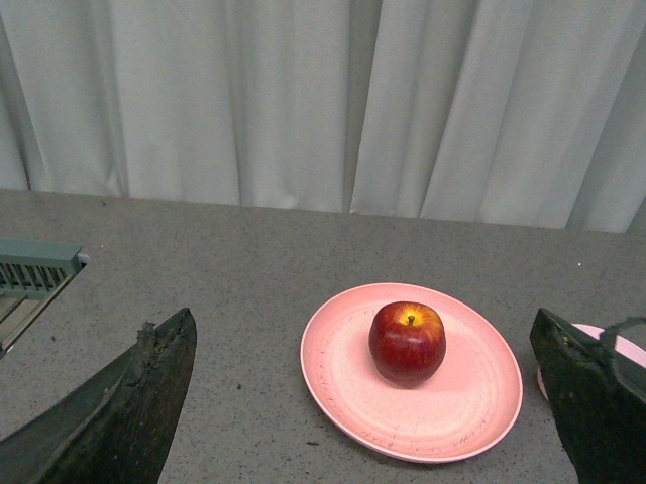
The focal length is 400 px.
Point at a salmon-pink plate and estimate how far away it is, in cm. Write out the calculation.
Position in the image: (458, 413)
Opposite edges: (309, 322), (513, 424)
Size in the image = sqrt((513 - 309)^2 + (424 - 322)^2) = 228 px
Actual size: about 22.3 cm
Distance from the camera = focal length * actual size / size in the image = 400 * 22.3 / 228 = 39.1 cm
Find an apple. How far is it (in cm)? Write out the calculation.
Position in the image: (407, 340)
Opposite edges: (407, 301), (407, 386)
Size in the image = 386 - 301 = 85 px
Actual size: about 8.4 cm
Distance from the camera = focal length * actual size / size in the image = 400 * 8.4 / 85 = 39.5 cm
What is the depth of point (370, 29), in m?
0.580
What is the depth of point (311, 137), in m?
0.661
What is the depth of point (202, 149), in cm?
68.8
